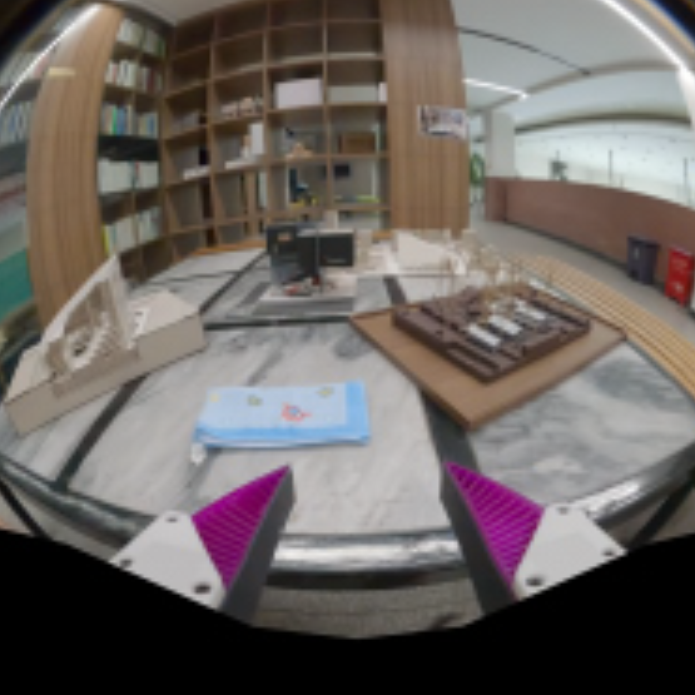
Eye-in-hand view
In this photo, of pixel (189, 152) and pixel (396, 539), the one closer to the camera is pixel (396, 539).
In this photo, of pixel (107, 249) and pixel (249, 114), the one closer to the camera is pixel (107, 249).
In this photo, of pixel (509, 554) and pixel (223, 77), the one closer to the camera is pixel (509, 554).
